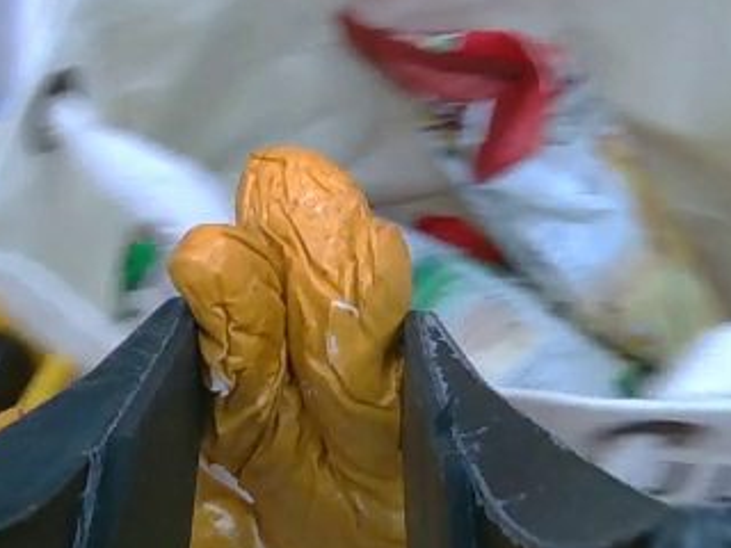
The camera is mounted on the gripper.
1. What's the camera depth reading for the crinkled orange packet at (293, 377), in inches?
5.6 in.
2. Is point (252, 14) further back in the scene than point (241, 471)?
Yes.
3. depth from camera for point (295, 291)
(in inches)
5.4 in.
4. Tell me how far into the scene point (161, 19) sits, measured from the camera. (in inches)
13.6 in.
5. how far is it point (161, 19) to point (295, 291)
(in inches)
9.5 in.
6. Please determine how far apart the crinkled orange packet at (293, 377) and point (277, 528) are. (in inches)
1.0 in.
